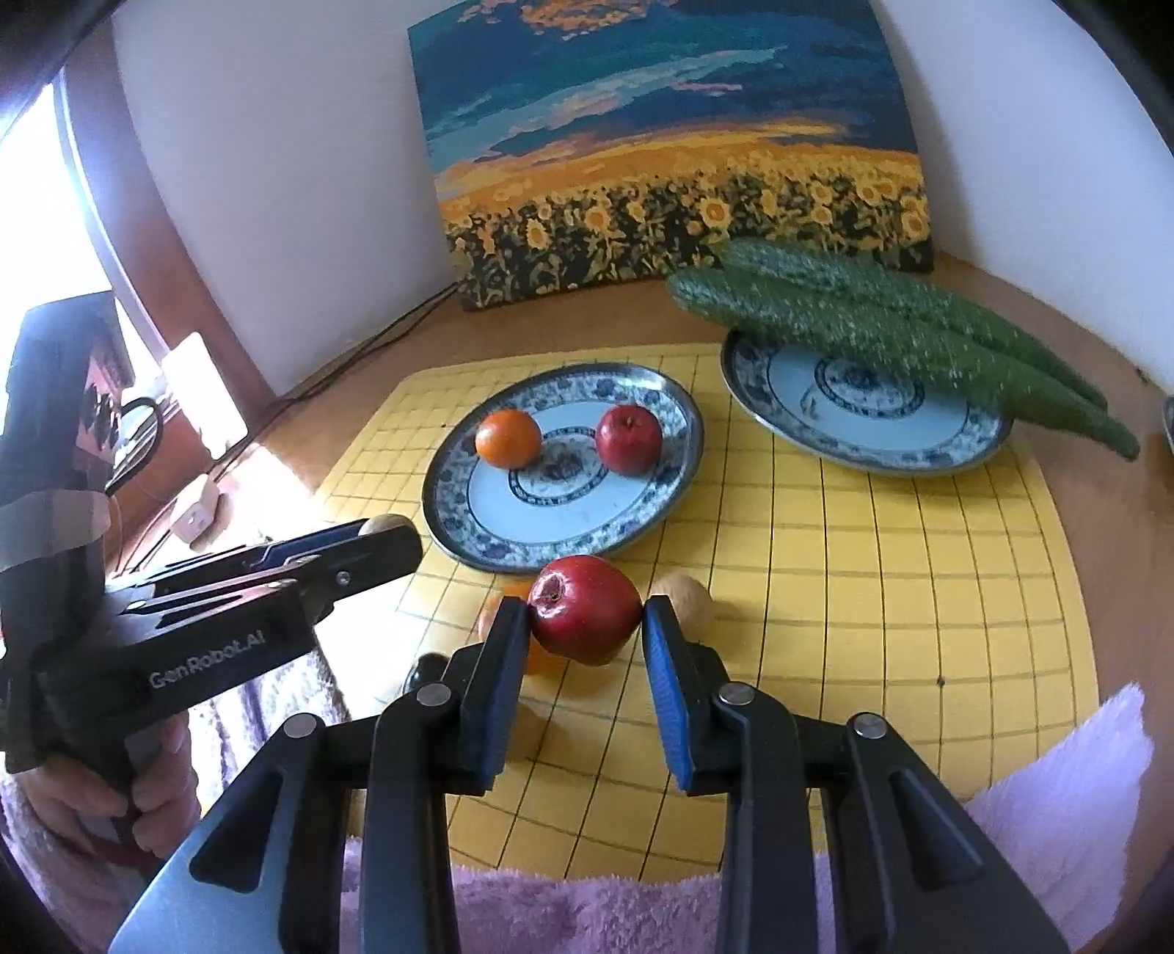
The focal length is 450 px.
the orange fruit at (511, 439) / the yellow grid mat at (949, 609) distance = 0.214 m.
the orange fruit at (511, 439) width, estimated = 0.035 m.
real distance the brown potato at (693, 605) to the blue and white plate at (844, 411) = 0.140 m.
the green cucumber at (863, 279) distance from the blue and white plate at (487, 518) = 0.252 m.
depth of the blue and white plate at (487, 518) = 0.222 m.
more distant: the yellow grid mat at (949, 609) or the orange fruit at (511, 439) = The orange fruit.
